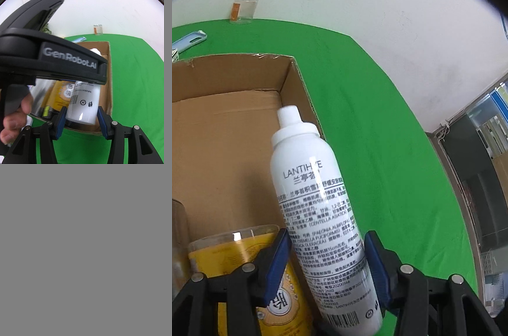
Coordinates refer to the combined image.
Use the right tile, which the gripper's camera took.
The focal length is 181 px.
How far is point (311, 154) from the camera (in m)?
0.104
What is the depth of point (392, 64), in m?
0.822
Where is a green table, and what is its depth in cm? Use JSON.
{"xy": [370, 130], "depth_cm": 33.0}
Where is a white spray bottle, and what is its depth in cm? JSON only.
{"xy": [313, 205], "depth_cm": 9.8}
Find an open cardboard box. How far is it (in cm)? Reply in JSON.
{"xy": [214, 136], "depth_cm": 19.4}
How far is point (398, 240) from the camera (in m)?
0.256
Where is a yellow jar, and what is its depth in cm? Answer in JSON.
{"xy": [291, 320], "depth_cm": 9.2}
